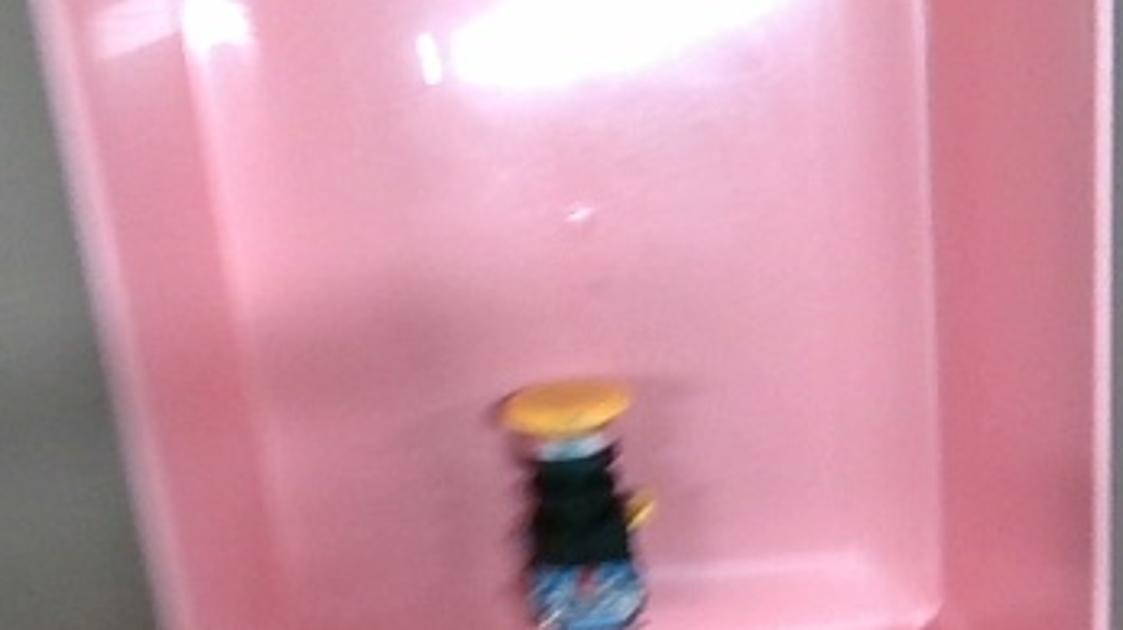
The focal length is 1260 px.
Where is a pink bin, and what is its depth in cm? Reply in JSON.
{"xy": [491, 60], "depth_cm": 37.9}
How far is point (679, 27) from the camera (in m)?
0.377
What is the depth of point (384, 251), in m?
0.396
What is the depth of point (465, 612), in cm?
43.3
